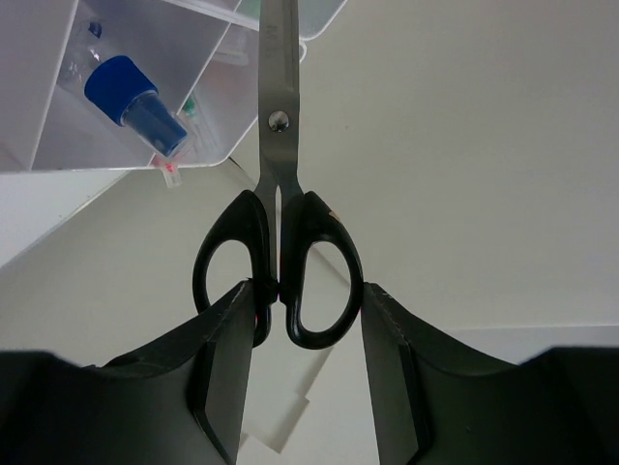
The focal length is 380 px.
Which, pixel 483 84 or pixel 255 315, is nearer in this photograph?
pixel 255 315

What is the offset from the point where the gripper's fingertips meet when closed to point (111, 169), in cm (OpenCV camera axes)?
(-9.9, -5.2, 4.4)

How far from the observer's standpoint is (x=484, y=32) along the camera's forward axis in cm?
29.3

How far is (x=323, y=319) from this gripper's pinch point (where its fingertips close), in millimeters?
583

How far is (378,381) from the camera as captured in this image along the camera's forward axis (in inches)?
4.03

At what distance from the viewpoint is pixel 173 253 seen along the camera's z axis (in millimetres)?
633

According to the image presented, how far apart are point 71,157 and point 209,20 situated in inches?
3.62

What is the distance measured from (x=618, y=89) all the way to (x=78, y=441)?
35.4cm

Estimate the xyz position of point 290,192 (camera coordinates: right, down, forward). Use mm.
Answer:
(-5, -14, 136)

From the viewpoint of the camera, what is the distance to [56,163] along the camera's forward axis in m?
0.174

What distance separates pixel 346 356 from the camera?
714 mm

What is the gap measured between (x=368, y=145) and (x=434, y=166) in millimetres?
85

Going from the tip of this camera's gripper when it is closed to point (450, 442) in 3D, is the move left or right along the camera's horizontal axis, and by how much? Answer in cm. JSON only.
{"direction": "right", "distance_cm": 2.2}

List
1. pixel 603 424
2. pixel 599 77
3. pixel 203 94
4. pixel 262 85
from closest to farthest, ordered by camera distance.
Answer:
1. pixel 603 424
2. pixel 262 85
3. pixel 203 94
4. pixel 599 77

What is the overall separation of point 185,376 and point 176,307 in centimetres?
59.1

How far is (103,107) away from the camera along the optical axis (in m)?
0.145

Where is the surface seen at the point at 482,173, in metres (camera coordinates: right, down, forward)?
(0.179, -0.058, 0.384)

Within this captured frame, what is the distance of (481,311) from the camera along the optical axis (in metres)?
0.542

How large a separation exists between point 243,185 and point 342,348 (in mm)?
356

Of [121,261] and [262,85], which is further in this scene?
[121,261]

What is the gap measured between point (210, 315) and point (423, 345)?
54mm

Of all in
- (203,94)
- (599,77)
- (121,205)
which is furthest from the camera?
(121,205)

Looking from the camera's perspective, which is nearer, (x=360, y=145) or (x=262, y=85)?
(x=262, y=85)

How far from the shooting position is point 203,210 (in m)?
0.667

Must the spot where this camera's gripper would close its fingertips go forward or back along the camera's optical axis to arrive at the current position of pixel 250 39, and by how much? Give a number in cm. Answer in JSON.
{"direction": "forward", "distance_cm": 4.4}

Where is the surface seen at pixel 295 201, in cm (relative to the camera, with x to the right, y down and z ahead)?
(-0.4, -1.1, 13.7)

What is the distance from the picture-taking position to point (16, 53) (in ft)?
0.430
